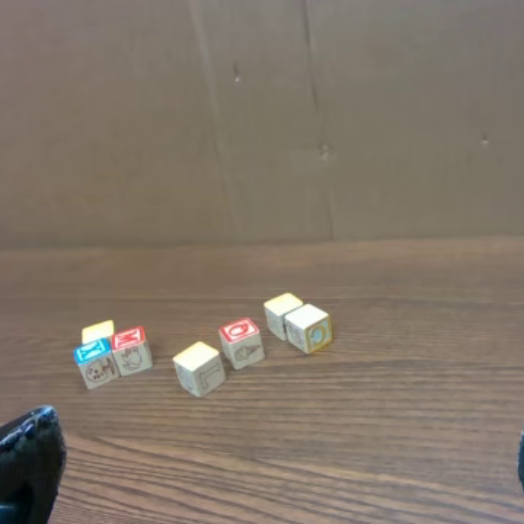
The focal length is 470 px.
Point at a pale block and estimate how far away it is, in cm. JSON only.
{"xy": [200, 368], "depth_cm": 38.9}
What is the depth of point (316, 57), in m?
0.56
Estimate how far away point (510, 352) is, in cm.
38.4
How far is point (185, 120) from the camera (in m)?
0.65
